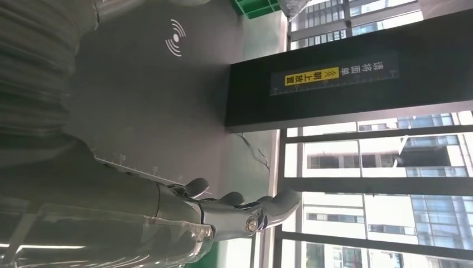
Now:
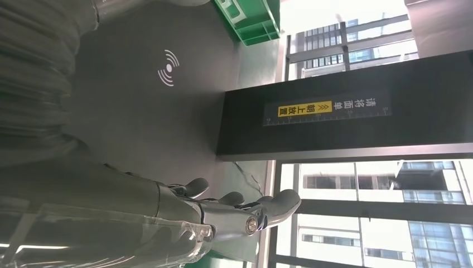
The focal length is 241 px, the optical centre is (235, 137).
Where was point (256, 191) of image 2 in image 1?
[263, 165]
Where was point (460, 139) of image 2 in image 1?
[468, 96]
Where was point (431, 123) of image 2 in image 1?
[439, 82]
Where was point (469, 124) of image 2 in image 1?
out of view
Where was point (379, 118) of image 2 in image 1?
[387, 81]
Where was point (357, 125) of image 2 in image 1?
[364, 90]
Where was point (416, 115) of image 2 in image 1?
[424, 76]
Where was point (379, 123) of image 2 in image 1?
[386, 86]
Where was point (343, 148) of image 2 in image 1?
[350, 112]
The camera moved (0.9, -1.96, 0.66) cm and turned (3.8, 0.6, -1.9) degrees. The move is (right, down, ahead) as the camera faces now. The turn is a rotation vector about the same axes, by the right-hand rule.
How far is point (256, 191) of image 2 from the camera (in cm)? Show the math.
Same point in image 1: (263, 165)
Lens distortion: small
Corrected for the turn = (263, 165) rotated by (-3.8, -0.6, 1.9) degrees = (259, 182)
Parallax in y = 182 - 191 = -9 px, too small to triangulate
Estimated depth ≈ 59.2 cm
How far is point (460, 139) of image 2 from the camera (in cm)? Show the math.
Same point in image 1: (468, 96)
Lens distortion: small
Corrected for the turn = (468, 96) rotated by (-3.8, -0.6, 1.9) degrees = (462, 120)
Parallax in y = 120 - 139 = -19 px
Pixels from centre = 120 - 137 = -17 px
Depth = (focal length · move down - pixels from centre · move ahead) / parallax = (241 · (-1.96) - (-17) · 0.66) / (-19) = (-472.36 - (-11.22)) / (-19) = -461.14 / (-19) = 24.3 cm
